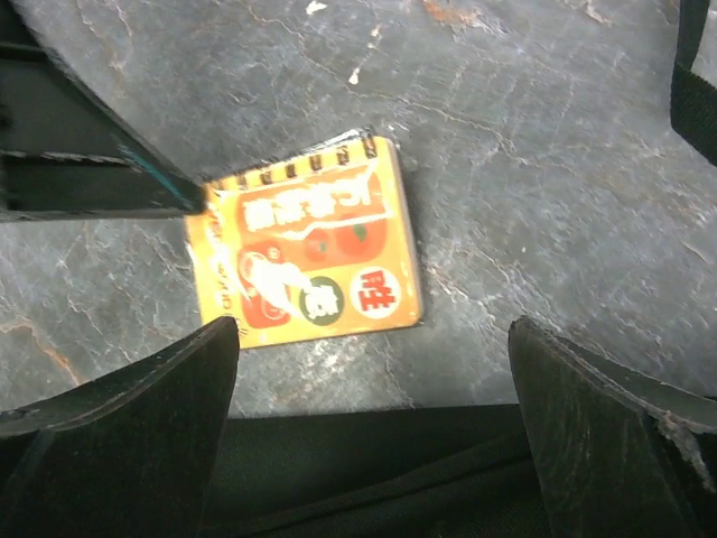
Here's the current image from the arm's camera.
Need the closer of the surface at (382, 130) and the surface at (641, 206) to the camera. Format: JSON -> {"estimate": "surface at (641, 206)"}
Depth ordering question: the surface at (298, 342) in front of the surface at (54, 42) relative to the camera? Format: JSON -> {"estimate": true}
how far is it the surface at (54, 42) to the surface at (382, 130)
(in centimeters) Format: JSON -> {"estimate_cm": 23.4}
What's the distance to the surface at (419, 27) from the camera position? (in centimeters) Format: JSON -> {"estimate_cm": 22.6}
